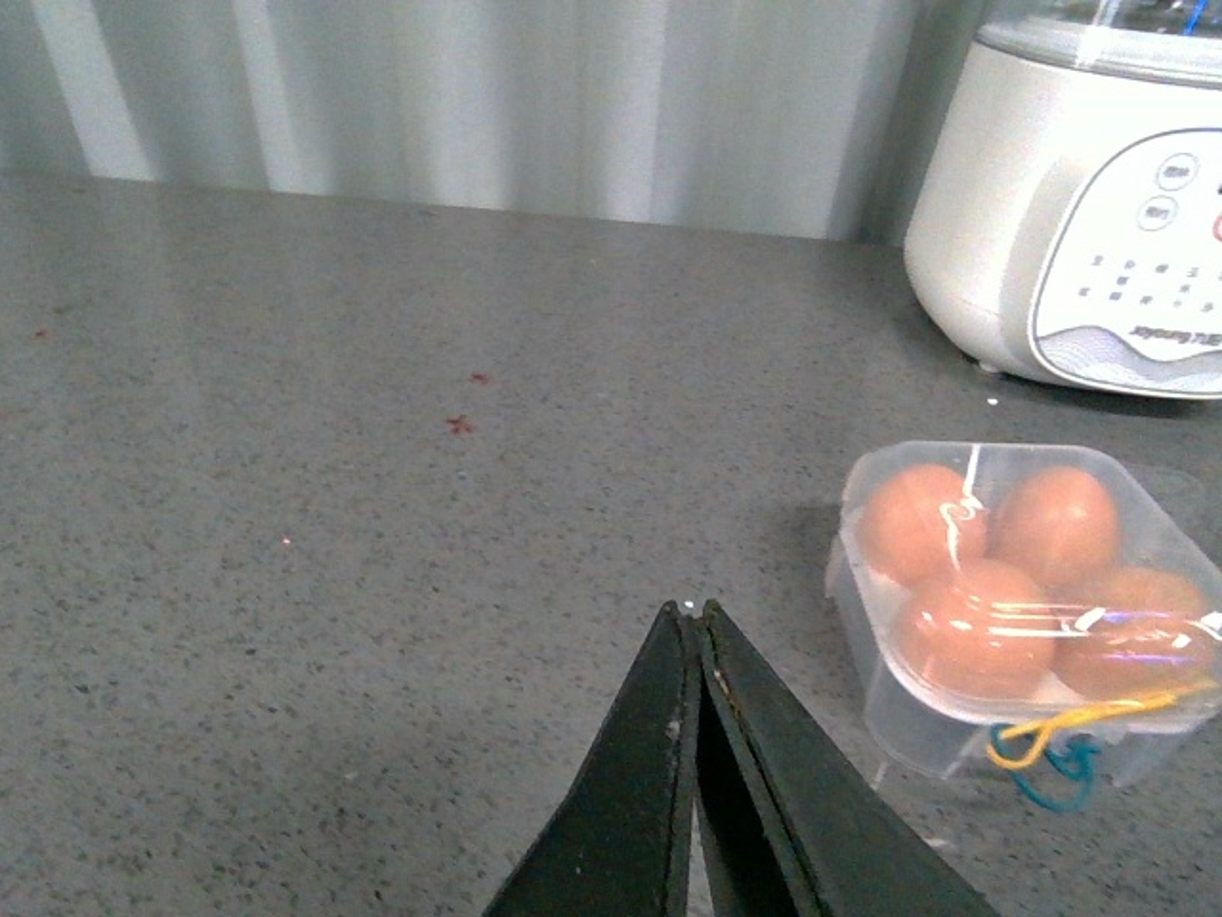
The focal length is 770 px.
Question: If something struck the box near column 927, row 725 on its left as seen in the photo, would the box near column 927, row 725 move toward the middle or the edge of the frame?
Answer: the edge

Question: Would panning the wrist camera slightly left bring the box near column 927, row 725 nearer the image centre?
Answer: no

